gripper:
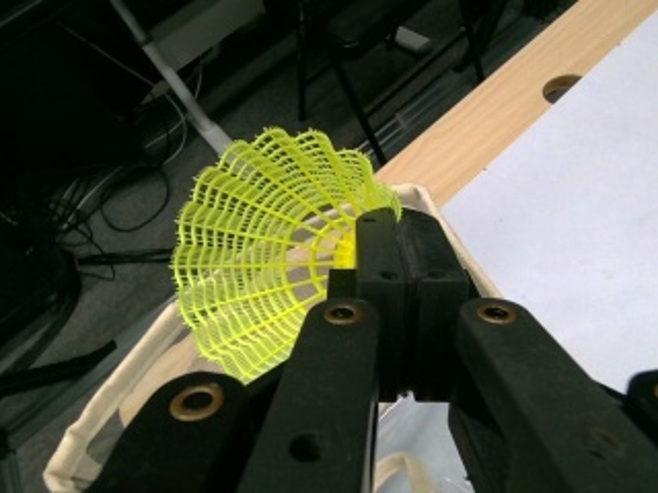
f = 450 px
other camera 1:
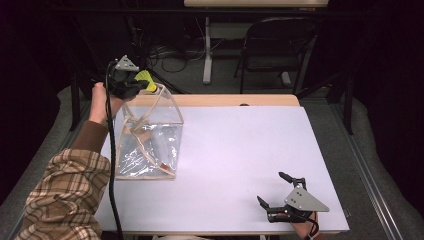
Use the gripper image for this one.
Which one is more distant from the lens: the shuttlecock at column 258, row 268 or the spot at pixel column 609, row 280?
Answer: spot at pixel column 609, row 280
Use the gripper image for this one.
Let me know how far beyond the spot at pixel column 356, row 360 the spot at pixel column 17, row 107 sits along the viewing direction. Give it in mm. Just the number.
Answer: 1248
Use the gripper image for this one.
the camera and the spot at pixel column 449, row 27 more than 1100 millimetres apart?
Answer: Yes.
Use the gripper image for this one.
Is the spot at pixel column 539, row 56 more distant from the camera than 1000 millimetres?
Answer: No.
